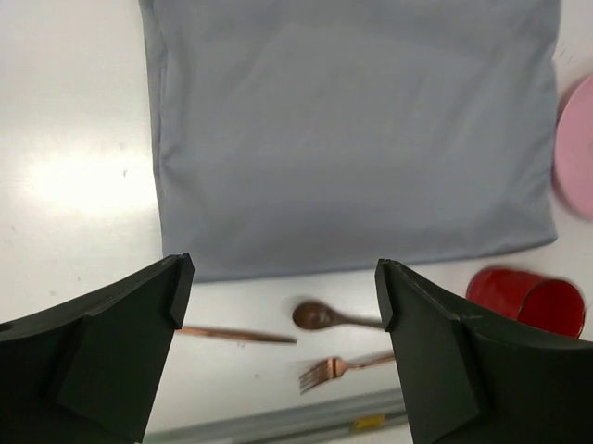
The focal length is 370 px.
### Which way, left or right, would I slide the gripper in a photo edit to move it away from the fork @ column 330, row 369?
left

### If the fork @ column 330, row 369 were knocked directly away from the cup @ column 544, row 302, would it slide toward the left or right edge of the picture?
left

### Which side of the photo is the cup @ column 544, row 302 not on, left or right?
left

